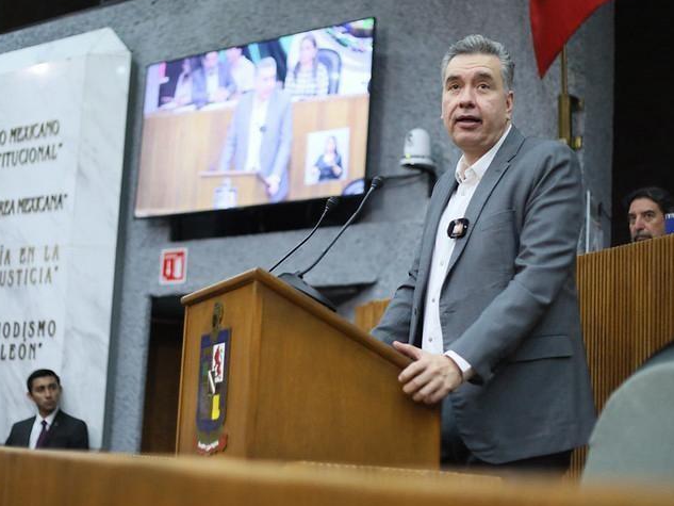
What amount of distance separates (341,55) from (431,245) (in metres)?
4.27

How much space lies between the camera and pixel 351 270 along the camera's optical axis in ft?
21.2

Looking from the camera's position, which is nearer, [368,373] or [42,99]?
[368,373]

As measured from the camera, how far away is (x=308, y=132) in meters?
6.63

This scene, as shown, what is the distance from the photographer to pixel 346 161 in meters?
6.42

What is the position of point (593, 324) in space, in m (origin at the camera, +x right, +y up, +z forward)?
(0.75, -0.21, 3.21)

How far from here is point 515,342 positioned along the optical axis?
2.11 m

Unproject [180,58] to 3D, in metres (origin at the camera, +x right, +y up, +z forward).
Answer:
(-1.08, 1.35, 7.51)

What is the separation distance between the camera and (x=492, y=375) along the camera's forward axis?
7.04 feet

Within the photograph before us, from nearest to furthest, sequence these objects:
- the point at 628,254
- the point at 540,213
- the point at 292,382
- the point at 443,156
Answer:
1. the point at 292,382
2. the point at 540,213
3. the point at 628,254
4. the point at 443,156

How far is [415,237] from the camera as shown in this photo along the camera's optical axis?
6.22 metres

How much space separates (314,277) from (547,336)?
14.6 ft

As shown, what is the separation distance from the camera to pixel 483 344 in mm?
2052

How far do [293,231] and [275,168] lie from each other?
41cm

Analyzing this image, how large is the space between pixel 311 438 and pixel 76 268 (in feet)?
19.3

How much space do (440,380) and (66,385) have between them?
5.68 metres

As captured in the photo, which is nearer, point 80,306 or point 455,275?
point 455,275

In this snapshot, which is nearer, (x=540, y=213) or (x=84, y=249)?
(x=540, y=213)

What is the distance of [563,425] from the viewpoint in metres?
2.13

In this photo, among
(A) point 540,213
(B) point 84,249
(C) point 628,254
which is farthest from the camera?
(B) point 84,249

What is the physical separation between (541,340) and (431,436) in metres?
0.33

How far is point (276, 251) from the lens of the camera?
6.80 metres

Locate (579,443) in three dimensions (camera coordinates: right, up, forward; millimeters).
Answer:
(475, -373, 2144)
